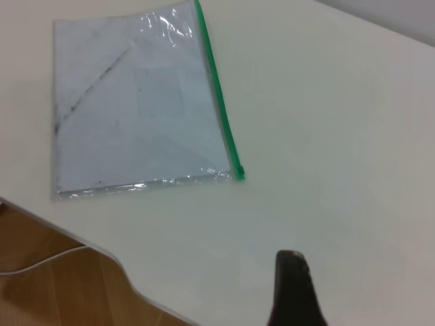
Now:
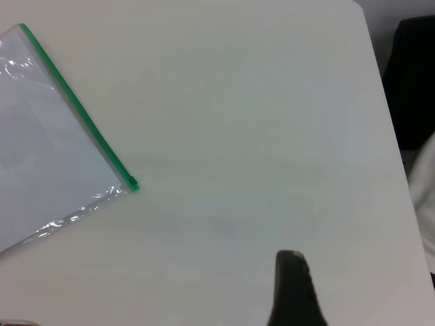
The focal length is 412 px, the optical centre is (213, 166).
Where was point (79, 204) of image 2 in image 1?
[188, 173]
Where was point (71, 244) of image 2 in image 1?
[170, 204]
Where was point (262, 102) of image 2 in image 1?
[390, 145]
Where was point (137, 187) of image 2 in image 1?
[243, 178]
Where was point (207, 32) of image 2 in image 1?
[359, 61]
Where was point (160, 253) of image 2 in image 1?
[242, 245]
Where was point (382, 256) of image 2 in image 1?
out of view
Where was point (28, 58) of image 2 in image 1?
[191, 31]
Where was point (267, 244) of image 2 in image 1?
[346, 281]
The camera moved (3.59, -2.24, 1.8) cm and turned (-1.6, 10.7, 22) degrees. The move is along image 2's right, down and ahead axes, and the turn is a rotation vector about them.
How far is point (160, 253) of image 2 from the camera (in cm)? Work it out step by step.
Match in image 1: (242, 245)
Lens distortion: small
Corrected for the turn = (242, 245) rotated by (1.6, -10.7, -22) degrees = (192, 231)
Parallax in x = 192 − 160 = 32 px
Pixels from centre = 192 − 213 = -21 px
Depth = (focal length × move right − pixels from centre × move ahead) ÷ parallax = (412 × 3.59 − (-21) × 1.8) ÷ 32 = (1479.08 − (-37.8)) ÷ 32 = 1516.88 ÷ 32 = 47.4 cm
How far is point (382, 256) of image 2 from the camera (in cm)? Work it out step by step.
Match in image 1: out of view, so can't triangulate
Estimated depth ≈ 49.4 cm
